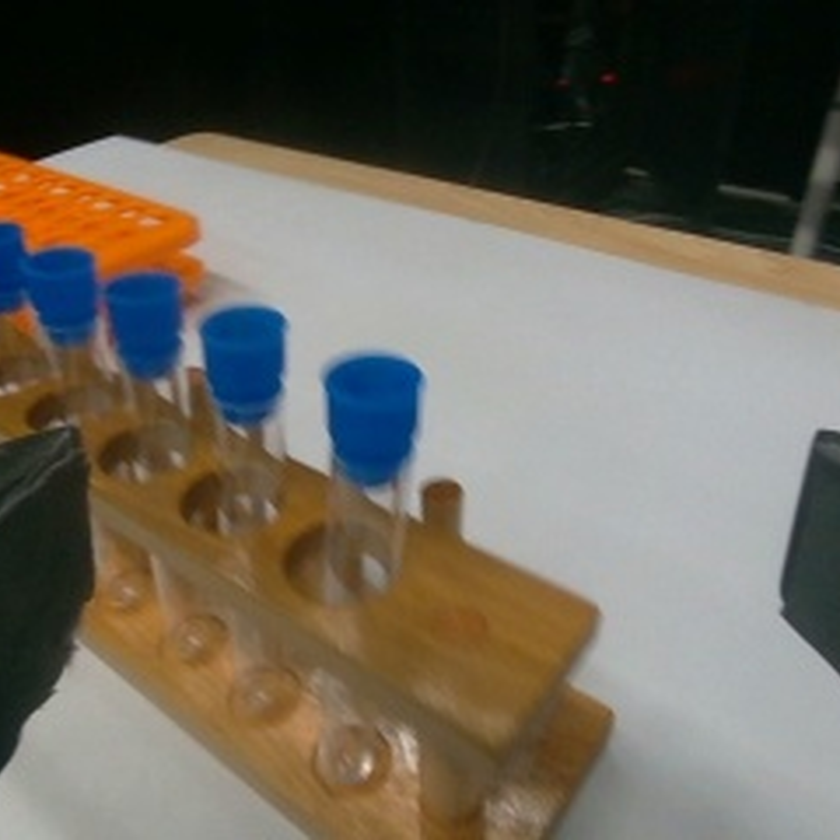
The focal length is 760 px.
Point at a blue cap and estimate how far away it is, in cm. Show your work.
Position in the image: (372, 383)
Endpoints: (374, 355), (374, 484)
Apparent size = 484 - 355 = 129 px
True size ≈ 2.2 cm
Distance from the camera = focal length * true size / apparent size = 760 * 2.2 / 129 = 13.0 cm
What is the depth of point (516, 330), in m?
0.377
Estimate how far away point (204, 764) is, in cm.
20.5
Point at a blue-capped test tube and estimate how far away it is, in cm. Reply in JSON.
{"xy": [145, 316], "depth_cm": 15.3}
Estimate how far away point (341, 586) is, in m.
0.140
